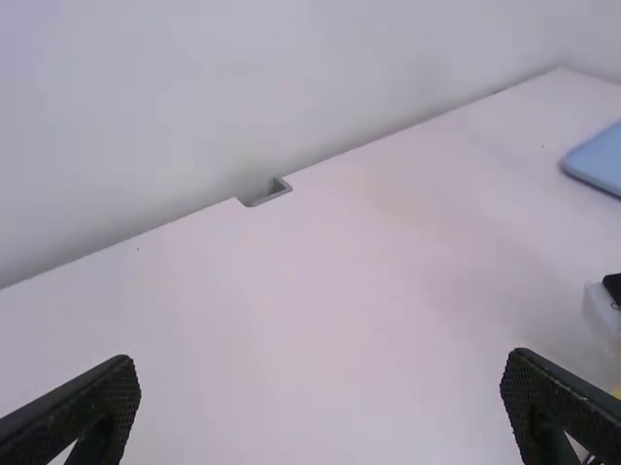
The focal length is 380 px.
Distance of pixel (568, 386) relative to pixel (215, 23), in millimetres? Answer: 392
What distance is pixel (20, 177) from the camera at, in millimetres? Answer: 325
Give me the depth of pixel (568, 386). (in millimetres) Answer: 72
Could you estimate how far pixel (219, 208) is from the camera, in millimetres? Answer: 439
